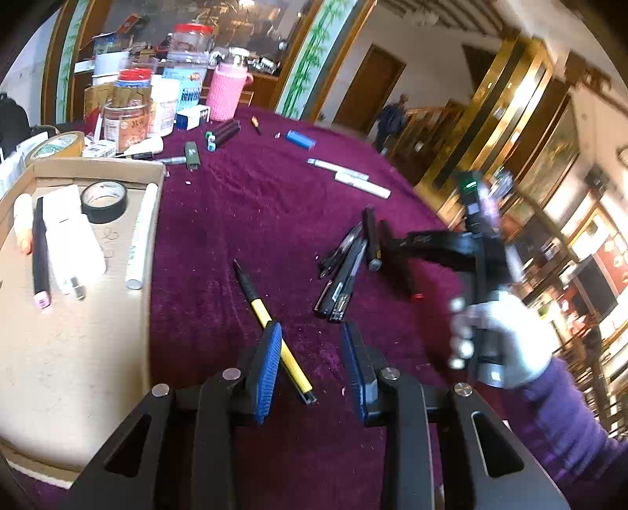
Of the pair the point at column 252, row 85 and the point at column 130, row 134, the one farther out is the point at column 252, row 85.
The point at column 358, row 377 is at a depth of 3 inches.
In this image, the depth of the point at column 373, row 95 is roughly 160 inches.
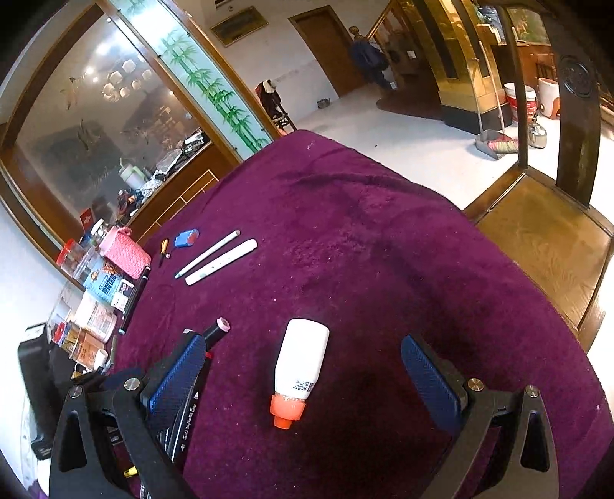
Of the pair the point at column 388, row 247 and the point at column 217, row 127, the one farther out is the point at column 217, row 127.
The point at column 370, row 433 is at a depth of 4 inches.
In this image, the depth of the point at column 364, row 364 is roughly 5 inches.
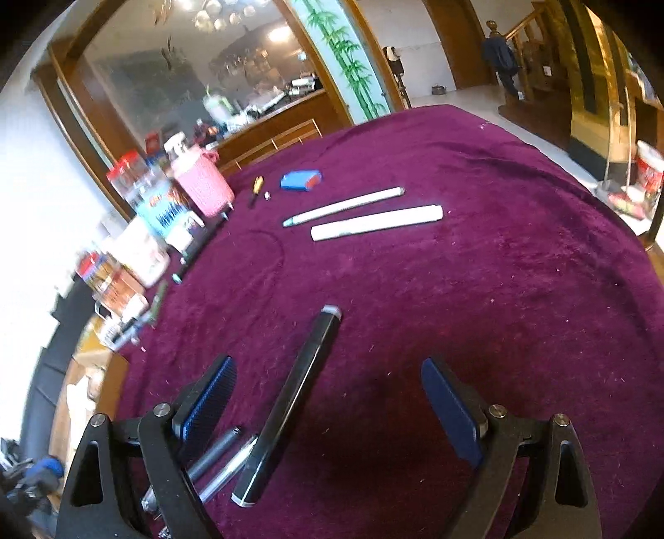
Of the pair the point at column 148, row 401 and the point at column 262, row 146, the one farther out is the point at column 262, row 146.
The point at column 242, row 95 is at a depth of 37 inches.
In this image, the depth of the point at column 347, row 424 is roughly 5 inches.
